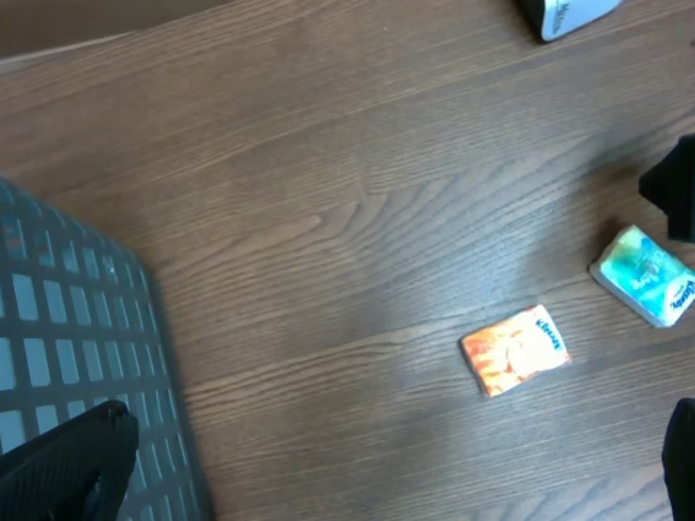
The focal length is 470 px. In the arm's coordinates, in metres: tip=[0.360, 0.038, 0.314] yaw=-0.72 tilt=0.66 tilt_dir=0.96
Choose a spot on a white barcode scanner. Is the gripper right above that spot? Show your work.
White barcode scanner: pixel (565, 20)
Spot straight below the gripper: (415, 373)
Gap right in the image ≈ 0.139 m
Gap up in the image ≈ 0.315 m
Image right, in the arm's axes = (cos(yaw), sin(yaw)) = (cos(-0.72), sin(-0.72)) = (0.752, -0.659)
Image up, in the arm's axes = (-sin(yaw), cos(yaw)) = (0.659, 0.752)
Move = gap right × image right + gap up × image up = 0.139 × (0.752, -0.659) + 0.315 × (0.659, 0.752) = (0.312, 0.145) m
Goal = tip + move = (0.360, 0.038) + (0.312, 0.145) = (0.672, 0.183) m
Distance to move = √(0.312² + 0.145²) = 0.344 m
Lined up (within 0.02 m)? 0.344 ≥ 0.02, so no
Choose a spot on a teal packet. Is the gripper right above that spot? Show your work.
Teal packet: pixel (642, 274)
Spot straight below the gripper: (415, 373)
Gap right in the image ≈ 0.178 m
Gap up in the image ≈ 0.078 m
Image right, in the arm's axes = (cos(yaw), sin(yaw)) = (cos(-0.72), sin(-0.72)) = (0.752, -0.659)
Image up, in the arm's axes = (-sin(yaw), cos(yaw)) = (0.659, 0.752)
Move = gap right × image right + gap up × image up = 0.178 × (0.752, -0.659) + 0.078 × (0.659, 0.752) = (0.185, -0.059) m
Goal = tip + move = (0.360, 0.038) + (0.185, -0.059) = (0.545, -0.021) m
Distance to move = √(0.185² + (-0.059)²) = 0.194 m
Lined up (within 0.02 m)? 0.194 ≥ 0.02, so no
